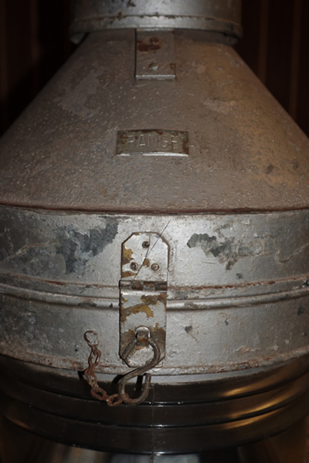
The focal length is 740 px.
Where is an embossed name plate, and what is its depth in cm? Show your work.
Location: (153, 142)
Endpoints: (117, 142), (188, 143)
Span in the image = sqrt((188 - 117)^2 + (143 - 142)^2) = 71 px
Physical span: about 5.8 cm
Distance = focal length * physical span / span in the image = 740 * 5.8 / 71 = 60.5 cm
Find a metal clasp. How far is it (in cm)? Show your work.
Location: (143, 297)
Endpoints: (134, 374), (145, 234)
Span in the image = sqrt((145 - 134)^2 + (374 - 234)^2) = 140 px
Physical span: about 10.9 cm
Distance = focal length * physical span / span in the image = 740 * 10.9 / 140 = 57.6 cm
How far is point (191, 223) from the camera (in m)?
0.568
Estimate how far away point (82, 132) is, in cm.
62.8
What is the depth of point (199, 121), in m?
0.628
